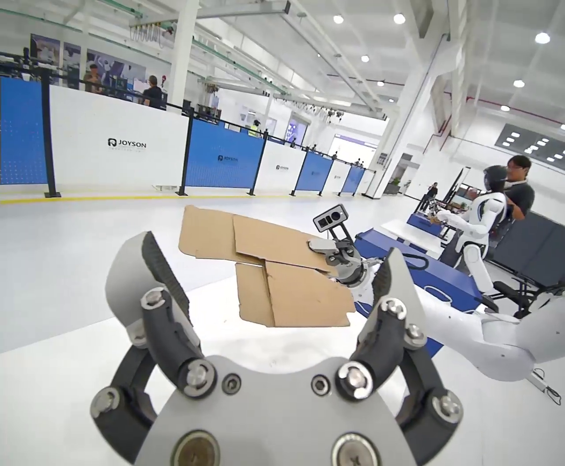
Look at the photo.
range to pixel [480, 258]: 72.2 inches
the carton at pixel [274, 273] depth: 10.0 inches
Euclidean pixel [102, 451]–pixel [379, 133]: 297.7 inches
nearer of pixel [290, 439] and pixel [253, 78]: pixel [290, 439]
nearer of pixel [230, 243] and pixel [286, 108]: pixel [230, 243]
